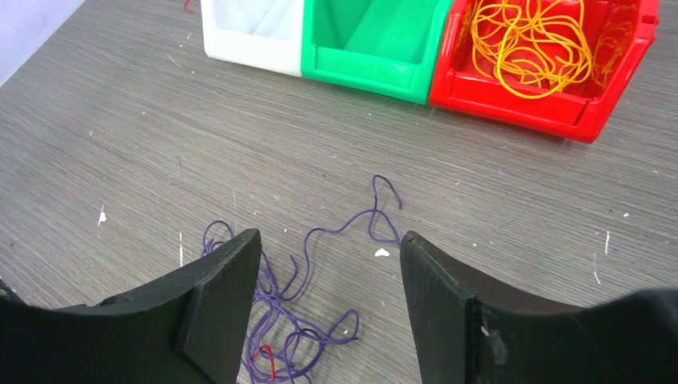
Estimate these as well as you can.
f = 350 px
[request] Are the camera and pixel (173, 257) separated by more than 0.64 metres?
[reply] nope
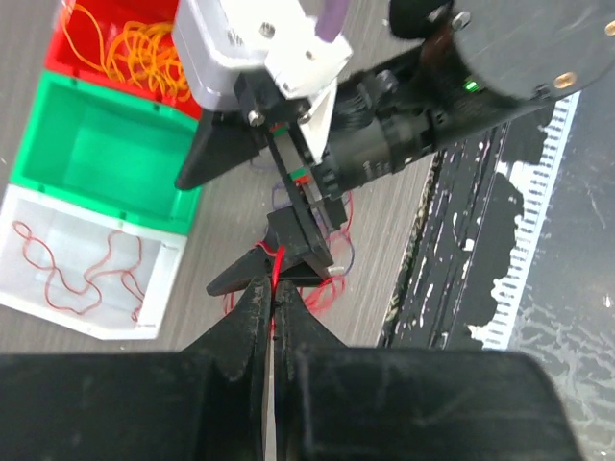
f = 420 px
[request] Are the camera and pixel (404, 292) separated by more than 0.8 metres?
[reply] nope
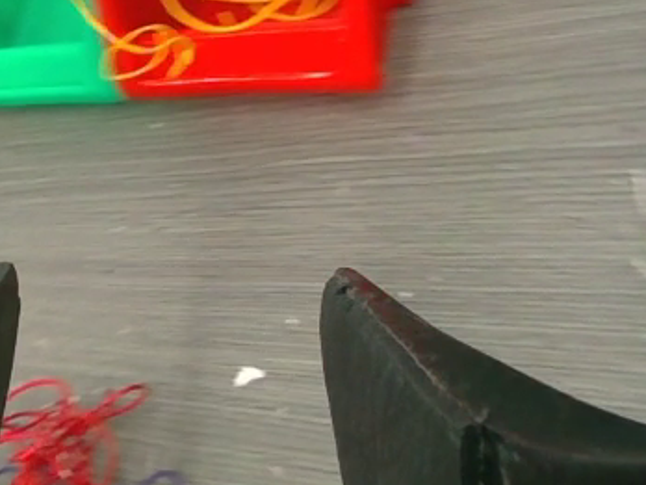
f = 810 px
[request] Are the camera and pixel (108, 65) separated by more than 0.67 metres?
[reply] nope
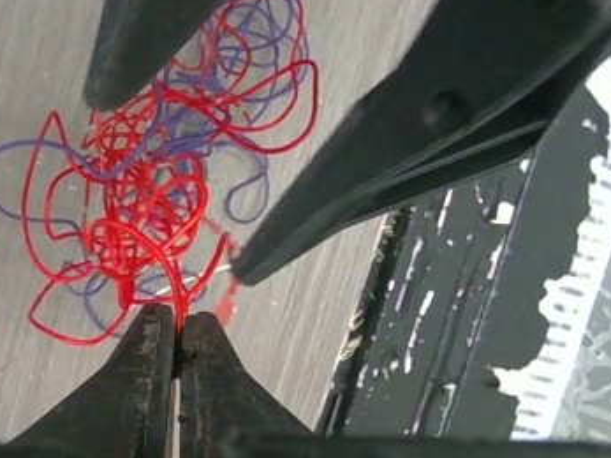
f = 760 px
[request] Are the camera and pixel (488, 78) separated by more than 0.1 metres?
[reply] yep
